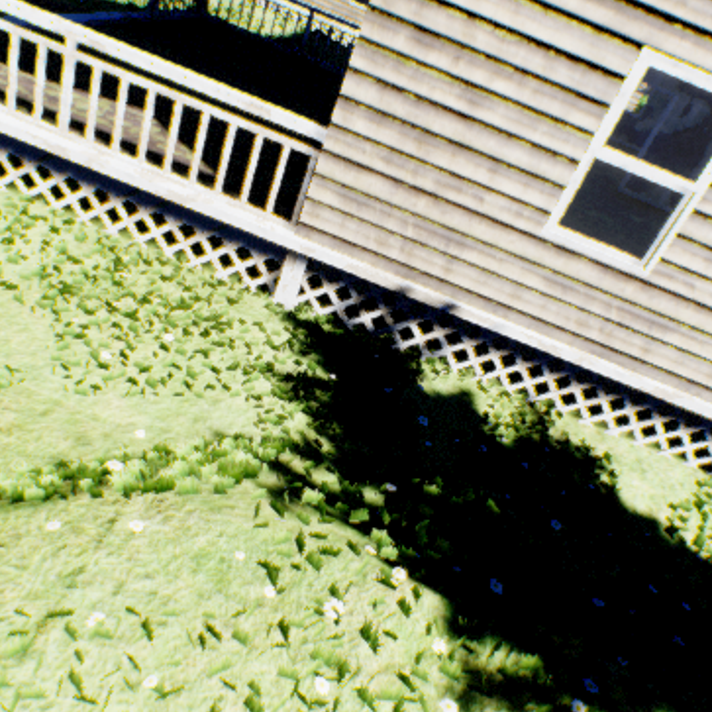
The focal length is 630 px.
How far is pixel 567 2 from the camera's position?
4788mm

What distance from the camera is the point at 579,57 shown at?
16.2 ft

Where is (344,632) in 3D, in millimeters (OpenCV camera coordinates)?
(-57, 1242, 2798)

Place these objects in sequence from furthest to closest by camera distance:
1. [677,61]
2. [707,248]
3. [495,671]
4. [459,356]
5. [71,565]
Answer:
1. [459,356]
2. [707,248]
3. [677,61]
4. [495,671]
5. [71,565]

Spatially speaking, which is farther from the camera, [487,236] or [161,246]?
[161,246]

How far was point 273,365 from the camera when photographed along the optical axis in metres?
5.52

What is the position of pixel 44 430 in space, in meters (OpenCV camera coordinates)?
(-2.04, 0.49, 4.04)

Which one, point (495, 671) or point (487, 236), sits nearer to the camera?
point (495, 671)

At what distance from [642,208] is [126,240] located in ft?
38.7

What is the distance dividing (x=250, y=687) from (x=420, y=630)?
35.5 inches

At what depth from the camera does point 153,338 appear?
17.1 ft

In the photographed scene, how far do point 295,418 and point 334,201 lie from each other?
2093 mm

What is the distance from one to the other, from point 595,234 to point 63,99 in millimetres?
8279

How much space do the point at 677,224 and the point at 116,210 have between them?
5.59 m

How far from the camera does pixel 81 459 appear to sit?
3.93 metres

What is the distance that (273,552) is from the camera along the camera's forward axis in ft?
10.2

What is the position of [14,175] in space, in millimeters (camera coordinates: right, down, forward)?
(-3423, -1803, 6241)

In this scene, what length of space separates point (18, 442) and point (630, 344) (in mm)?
5242

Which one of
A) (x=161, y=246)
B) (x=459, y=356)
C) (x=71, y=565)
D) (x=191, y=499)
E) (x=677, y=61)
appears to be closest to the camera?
(x=71, y=565)

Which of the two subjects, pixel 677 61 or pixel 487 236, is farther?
pixel 487 236

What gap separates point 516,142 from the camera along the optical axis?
532cm

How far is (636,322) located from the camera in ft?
19.5

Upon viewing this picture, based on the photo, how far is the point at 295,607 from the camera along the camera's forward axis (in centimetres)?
290
